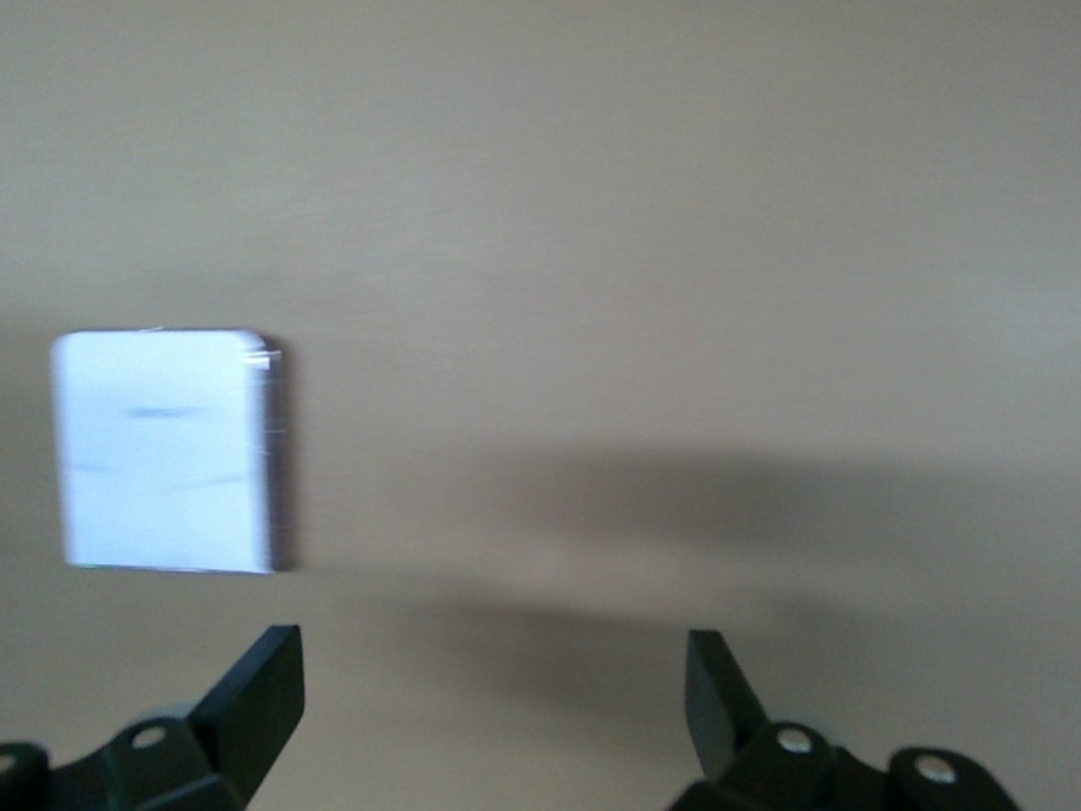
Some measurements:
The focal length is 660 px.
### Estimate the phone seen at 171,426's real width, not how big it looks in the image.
0.078m

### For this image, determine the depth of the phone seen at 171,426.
0.226m

